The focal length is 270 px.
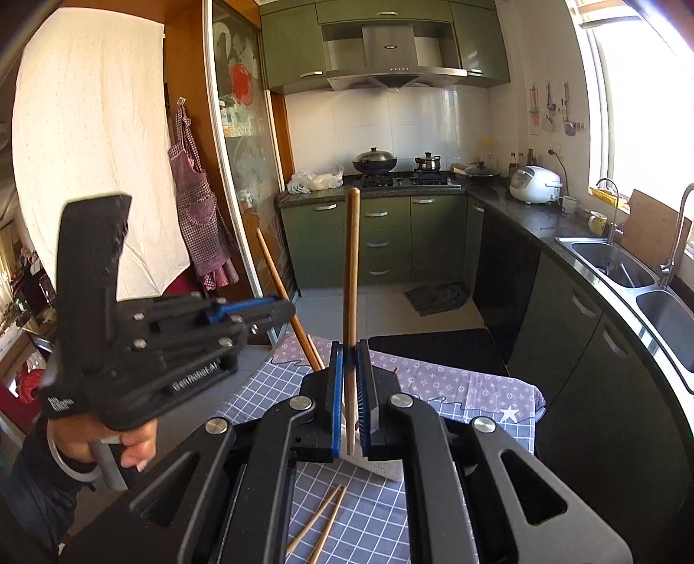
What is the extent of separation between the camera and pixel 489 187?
151.6cm

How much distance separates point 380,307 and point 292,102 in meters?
1.76

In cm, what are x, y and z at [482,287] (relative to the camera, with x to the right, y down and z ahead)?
(85.1, 0.6, 150.7)

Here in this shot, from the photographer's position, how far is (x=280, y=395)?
500 mm

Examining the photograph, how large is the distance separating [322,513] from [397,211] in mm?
1642

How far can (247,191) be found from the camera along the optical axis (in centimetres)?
131.2

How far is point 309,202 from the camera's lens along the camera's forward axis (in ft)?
5.48

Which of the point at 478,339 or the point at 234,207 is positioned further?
the point at 478,339

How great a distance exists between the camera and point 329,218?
67.66 inches

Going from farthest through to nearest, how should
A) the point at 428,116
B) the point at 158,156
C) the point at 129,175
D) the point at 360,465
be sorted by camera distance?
1. the point at 428,116
2. the point at 158,156
3. the point at 129,175
4. the point at 360,465

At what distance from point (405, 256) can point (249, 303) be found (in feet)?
5.72

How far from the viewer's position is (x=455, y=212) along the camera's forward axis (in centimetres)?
161.5

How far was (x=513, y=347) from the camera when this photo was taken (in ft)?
3.59

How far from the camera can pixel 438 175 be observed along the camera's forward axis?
5.686 feet

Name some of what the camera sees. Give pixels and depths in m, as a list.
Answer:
- white basket [384, 471]: 0.311 m

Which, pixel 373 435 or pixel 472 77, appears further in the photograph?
pixel 472 77

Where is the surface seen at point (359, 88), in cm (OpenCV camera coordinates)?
(11.3, -154.0, 166.3)

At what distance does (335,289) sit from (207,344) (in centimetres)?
191.7
